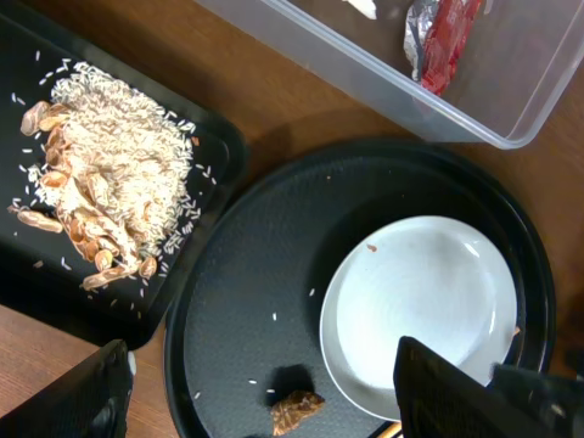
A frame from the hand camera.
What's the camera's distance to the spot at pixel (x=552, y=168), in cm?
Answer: about 40cm
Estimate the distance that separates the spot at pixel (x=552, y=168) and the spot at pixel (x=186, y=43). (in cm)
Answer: about 36cm
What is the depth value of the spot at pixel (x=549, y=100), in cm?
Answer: about 27cm
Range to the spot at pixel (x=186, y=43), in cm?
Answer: about 31cm
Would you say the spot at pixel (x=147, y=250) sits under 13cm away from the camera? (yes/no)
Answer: no
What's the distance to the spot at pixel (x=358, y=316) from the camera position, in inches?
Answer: about 14in
